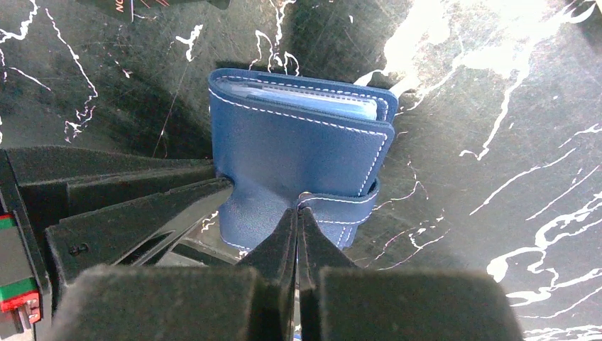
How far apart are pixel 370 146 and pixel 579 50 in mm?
78

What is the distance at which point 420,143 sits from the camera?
0.139 metres

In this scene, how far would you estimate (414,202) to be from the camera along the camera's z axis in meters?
0.165

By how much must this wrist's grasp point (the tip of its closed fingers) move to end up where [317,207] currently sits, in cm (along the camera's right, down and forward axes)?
(1.0, -0.2, 0.2)

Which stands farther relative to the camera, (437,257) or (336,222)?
(437,257)

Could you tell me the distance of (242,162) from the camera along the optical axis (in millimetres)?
142

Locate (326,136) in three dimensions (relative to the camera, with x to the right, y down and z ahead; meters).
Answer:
(0.010, -0.015, 0.124)

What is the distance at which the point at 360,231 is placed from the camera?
187 mm

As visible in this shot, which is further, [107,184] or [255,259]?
[107,184]

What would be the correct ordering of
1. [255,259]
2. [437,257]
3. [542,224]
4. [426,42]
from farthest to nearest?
[437,257], [542,224], [426,42], [255,259]

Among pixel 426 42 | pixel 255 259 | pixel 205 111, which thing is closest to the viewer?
pixel 255 259

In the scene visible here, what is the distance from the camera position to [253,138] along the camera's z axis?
13.1 centimetres

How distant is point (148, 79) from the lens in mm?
133

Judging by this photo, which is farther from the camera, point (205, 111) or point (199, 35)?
point (205, 111)

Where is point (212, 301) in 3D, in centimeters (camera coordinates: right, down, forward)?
(-0.9, 1.3, 3.1)

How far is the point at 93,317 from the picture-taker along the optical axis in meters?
0.030

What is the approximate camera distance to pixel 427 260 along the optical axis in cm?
20.0

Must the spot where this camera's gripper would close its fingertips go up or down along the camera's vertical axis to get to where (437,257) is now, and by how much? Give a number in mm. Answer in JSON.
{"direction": "down", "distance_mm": 35}

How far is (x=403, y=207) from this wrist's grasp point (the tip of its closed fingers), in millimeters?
61

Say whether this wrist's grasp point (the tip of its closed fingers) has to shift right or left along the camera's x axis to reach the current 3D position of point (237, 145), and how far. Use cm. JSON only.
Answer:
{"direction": "left", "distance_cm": 2.6}

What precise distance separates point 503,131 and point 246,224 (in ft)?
0.438

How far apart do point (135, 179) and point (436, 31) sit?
0.131 meters

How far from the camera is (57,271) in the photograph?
0.093m

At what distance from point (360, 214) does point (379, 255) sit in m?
0.066

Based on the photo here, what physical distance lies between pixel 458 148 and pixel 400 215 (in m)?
0.051

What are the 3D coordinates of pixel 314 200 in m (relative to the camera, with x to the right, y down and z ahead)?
(0.006, 0.013, 0.148)

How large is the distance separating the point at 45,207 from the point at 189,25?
0.086 metres
